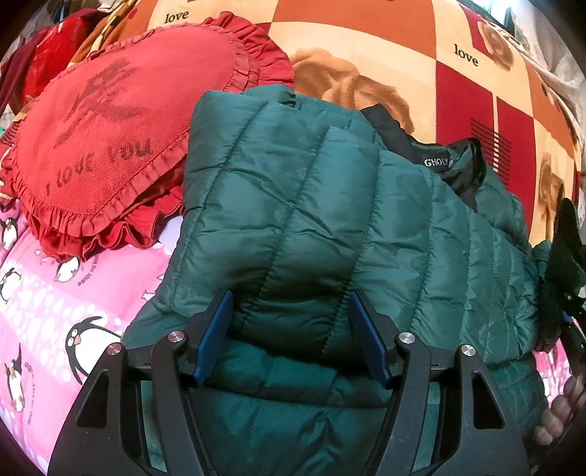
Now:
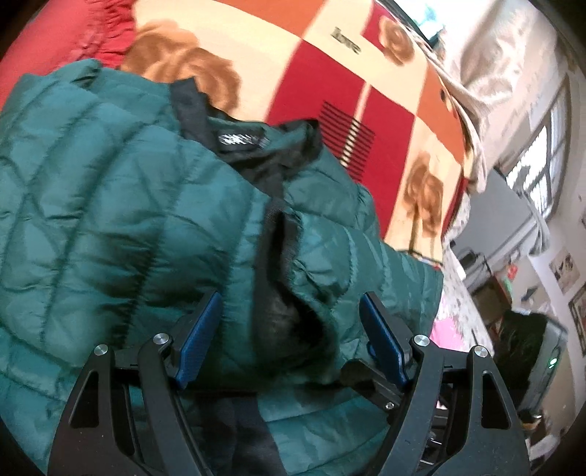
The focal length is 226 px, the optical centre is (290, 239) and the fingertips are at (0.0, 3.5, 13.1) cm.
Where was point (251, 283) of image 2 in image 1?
[481, 278]
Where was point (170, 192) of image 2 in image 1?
[428, 208]
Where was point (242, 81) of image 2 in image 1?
[409, 106]
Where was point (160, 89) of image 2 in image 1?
[360, 116]
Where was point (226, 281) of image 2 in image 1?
[467, 278]
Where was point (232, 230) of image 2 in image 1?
[465, 238]
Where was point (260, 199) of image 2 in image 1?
[470, 212]
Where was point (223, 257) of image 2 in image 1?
[466, 259]
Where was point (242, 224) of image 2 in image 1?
[468, 232]
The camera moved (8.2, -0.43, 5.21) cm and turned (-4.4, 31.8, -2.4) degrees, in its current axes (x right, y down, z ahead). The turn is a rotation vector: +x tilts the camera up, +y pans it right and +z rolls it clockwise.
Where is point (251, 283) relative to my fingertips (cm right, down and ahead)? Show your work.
Match in image 1: (481, 278)
Lens distortion: too large to triangulate
Estimated depth ≈ 13.8 cm
Right of the camera = (x - centre x) * depth / focal length = (251 - 290) * 13.8 / 226 = -2.4 cm
Down from the camera = (y - centre y) * depth / focal length = (283 - 239) * 13.8 / 226 = 2.7 cm
From the fingertips = (right, down, depth) - fingertips = (-2.4, 2.7, 13.8) - (0.0, 3.5, 13.1) = (-2.4, -0.8, 0.7) cm
Would closing now pinch that exact spot? maybe
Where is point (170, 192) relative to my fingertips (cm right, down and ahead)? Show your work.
Match in image 1: (428, 208)
Lens distortion: too large to triangulate
Estimated depth ≈ 11.6 cm
Right of the camera ≈ -6.9 cm
Down from the camera ≈ -2.7 cm
From the fingertips = (right, down, depth) - fingertips = (-6.9, -2.7, 11.6) - (0.0, 3.5, 13.1) = (-6.9, -6.2, -1.5) cm
Would closing now pinch that exact spot? no
